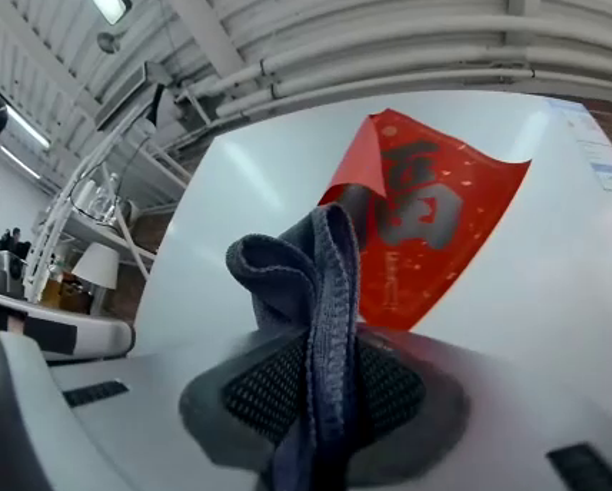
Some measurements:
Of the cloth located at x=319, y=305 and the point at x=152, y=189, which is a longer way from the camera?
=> the point at x=152, y=189
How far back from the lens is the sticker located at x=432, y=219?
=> 121 millimetres
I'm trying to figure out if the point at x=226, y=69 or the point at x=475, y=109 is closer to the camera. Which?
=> the point at x=475, y=109
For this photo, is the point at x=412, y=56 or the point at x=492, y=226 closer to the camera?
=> the point at x=492, y=226
